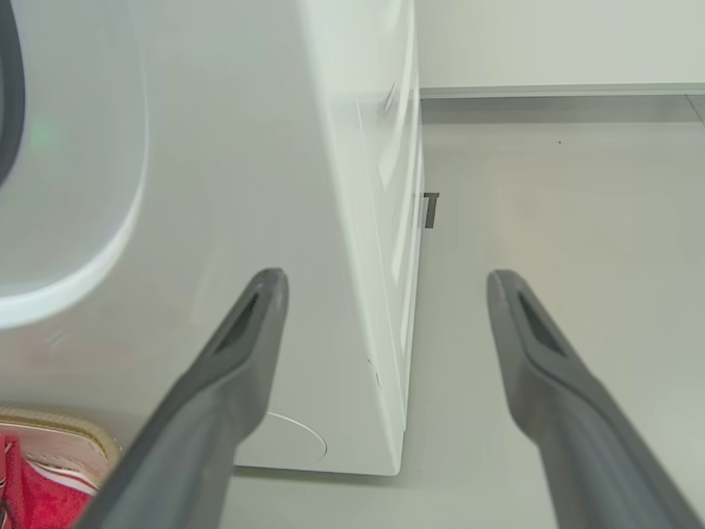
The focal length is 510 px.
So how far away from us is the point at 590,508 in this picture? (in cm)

6.3

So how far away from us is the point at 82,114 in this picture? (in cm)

22.4

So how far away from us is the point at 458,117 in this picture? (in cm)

88.3

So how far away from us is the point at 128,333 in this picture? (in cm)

31.3

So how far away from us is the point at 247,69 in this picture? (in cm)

17.9

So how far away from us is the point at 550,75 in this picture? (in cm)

76.9

